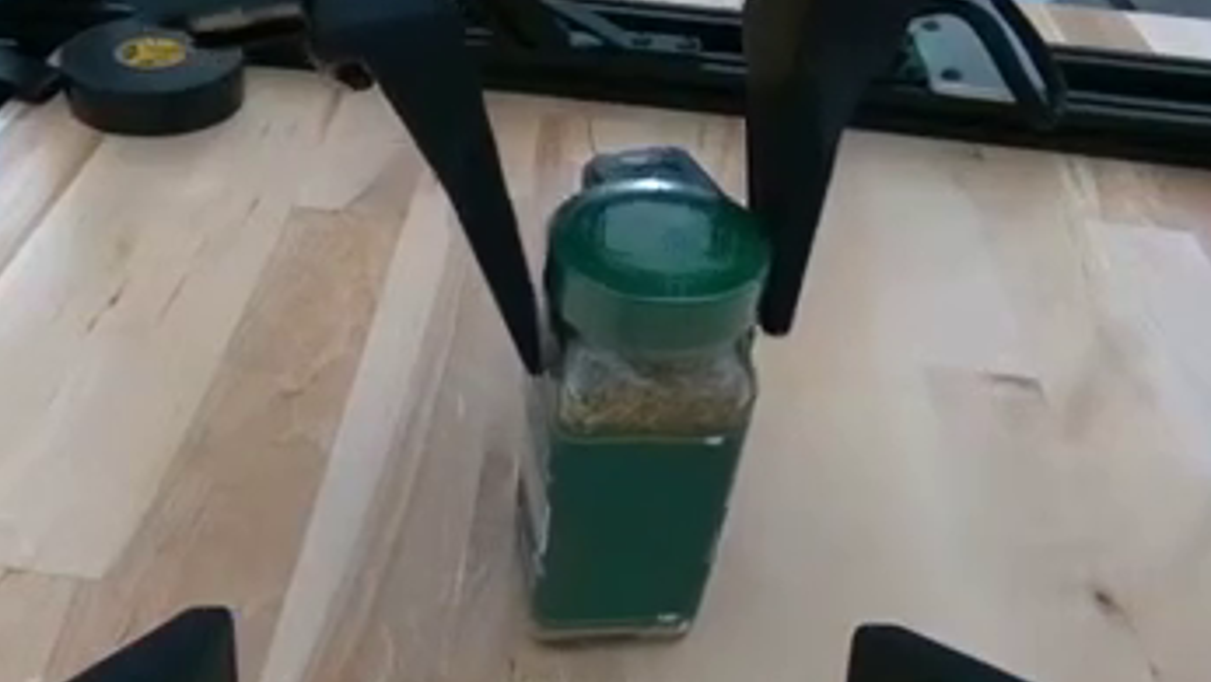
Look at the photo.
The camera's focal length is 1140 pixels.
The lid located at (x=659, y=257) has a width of 4.1 cm.
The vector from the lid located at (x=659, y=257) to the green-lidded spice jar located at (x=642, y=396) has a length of 2.7 cm.
